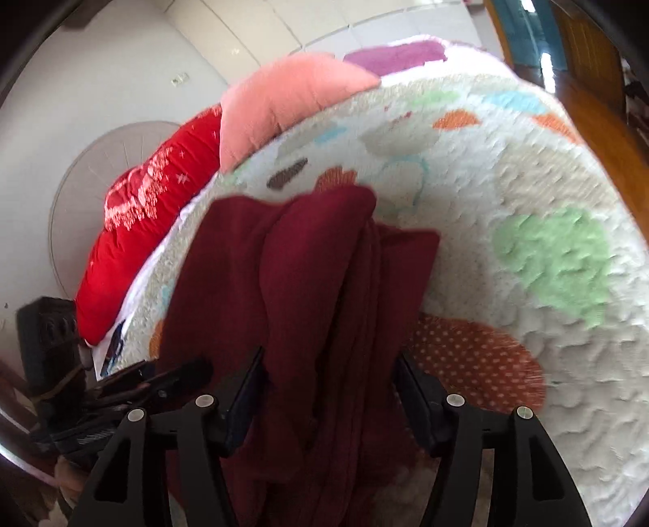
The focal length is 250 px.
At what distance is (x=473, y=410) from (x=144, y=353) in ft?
1.41

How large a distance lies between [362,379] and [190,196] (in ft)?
2.44

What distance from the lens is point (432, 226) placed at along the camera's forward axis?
0.18m

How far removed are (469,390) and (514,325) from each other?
0.05 m

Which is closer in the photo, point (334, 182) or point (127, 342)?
point (334, 182)

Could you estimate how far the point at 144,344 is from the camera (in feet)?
1.10

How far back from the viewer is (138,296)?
503 mm

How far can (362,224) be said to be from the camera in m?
0.13

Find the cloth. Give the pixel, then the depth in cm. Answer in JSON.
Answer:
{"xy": [308, 283], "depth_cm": 11.5}

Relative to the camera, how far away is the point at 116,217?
0.50 meters

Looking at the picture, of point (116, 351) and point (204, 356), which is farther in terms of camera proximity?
point (116, 351)

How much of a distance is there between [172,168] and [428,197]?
69.9 cm

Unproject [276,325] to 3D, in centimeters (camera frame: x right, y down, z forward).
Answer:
(-2.3, 1.8, 11.5)

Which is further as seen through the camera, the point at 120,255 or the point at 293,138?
the point at 120,255

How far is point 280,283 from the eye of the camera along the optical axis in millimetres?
122

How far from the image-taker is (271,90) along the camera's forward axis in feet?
1.36

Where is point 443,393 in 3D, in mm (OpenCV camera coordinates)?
(43, 38, 77)

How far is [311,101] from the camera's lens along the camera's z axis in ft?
1.44
